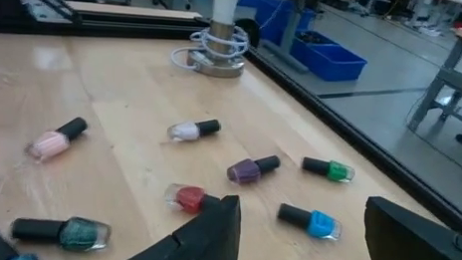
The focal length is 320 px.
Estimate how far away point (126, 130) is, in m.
0.358
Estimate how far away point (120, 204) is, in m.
0.276
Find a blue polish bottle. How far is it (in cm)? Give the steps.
Pixel: (322, 226)
Opposite edges: (279, 211), (339, 231)
Size in the image = √((339 − 279)² + (231 − 211)²) = 63 px
Real size ≈ 6.0 cm
Depth = focal length × real size / size in the image = 320 × 6.0 / 63 = 30.5 cm
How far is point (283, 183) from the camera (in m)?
0.355
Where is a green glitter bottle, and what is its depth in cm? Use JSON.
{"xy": [81, 234], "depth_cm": 22.8}
